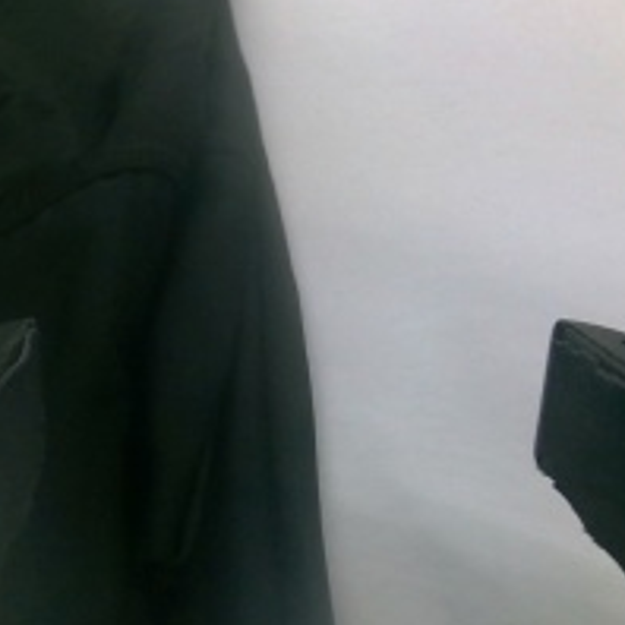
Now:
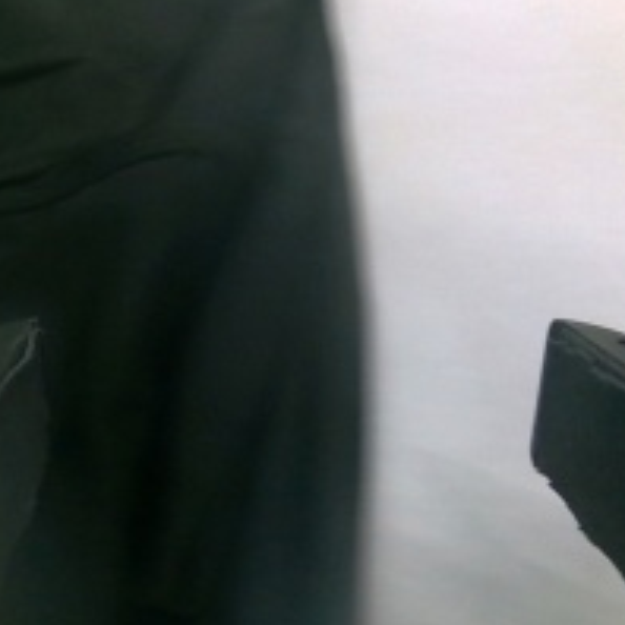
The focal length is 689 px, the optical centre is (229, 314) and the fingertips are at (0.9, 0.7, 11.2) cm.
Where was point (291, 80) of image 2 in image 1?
[217, 97]
